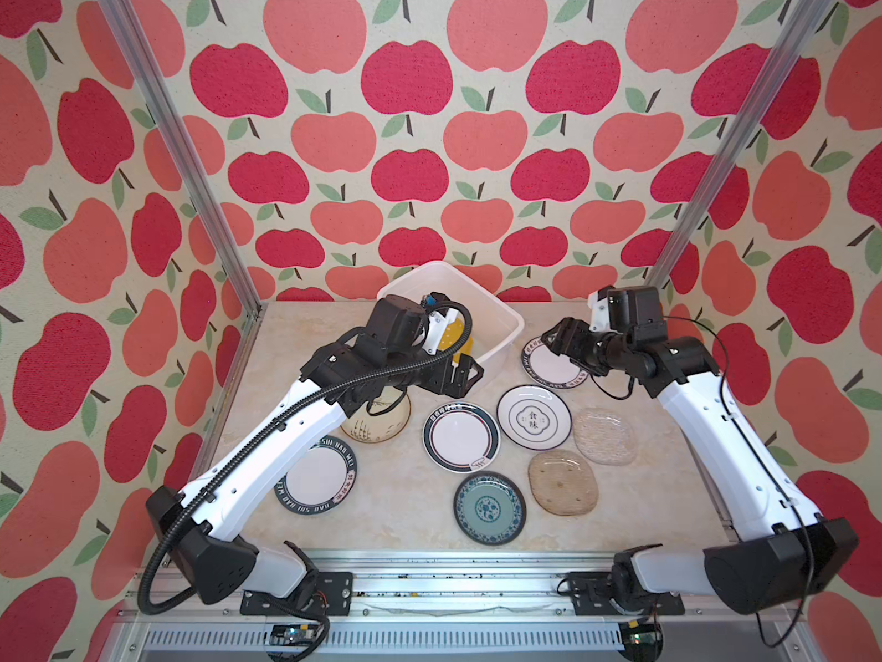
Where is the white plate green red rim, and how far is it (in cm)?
(460, 437), 95.5 cm
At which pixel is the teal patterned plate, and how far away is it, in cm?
(490, 508), 85.3 cm
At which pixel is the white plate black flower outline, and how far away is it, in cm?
(536, 417), 98.7 cm
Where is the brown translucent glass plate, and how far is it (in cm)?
(565, 483), 88.9 cm
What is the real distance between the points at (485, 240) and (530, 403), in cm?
45.2
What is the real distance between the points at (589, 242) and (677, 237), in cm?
21.3
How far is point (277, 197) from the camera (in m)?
1.007
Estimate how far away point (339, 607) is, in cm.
73.8
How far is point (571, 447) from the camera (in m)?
0.936
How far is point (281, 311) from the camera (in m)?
1.229
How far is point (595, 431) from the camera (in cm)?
97.1
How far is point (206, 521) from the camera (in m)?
0.399
